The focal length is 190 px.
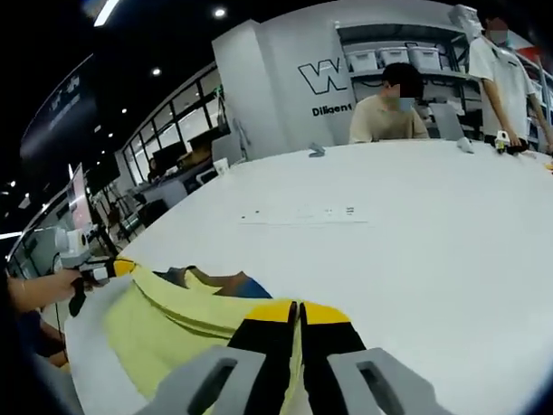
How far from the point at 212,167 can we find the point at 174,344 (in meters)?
2.362

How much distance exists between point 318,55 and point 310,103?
28.16 inches

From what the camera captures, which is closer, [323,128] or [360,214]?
[360,214]

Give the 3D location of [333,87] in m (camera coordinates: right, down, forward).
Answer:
(0.696, -1.556, 2.029)

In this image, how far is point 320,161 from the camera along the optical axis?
65.6 centimetres

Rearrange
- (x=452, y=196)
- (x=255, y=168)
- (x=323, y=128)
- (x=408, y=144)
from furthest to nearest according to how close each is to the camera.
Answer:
1. (x=323, y=128)
2. (x=255, y=168)
3. (x=408, y=144)
4. (x=452, y=196)

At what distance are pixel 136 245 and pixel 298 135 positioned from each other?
241.0 cm

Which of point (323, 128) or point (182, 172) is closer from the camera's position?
point (182, 172)

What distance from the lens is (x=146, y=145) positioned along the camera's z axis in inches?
174.12

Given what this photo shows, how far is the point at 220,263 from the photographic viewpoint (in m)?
0.302

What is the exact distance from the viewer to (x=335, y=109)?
85.54 inches

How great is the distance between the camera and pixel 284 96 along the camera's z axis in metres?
2.309

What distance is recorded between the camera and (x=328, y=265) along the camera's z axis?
230 millimetres

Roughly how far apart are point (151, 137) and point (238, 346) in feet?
19.001

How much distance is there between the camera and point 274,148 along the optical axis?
2.478 m

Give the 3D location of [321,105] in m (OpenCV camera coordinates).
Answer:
(0.568, -1.350, 2.211)

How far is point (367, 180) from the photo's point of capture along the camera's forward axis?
1.355 feet

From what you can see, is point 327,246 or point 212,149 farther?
point 212,149

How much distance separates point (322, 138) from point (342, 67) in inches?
41.36

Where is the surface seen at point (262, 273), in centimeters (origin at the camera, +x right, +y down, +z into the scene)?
(-2.0, 9.1, 25.3)

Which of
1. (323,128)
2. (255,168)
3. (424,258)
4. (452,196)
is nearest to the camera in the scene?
(424,258)

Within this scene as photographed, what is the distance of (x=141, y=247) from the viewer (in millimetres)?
477

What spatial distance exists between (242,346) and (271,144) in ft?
8.407
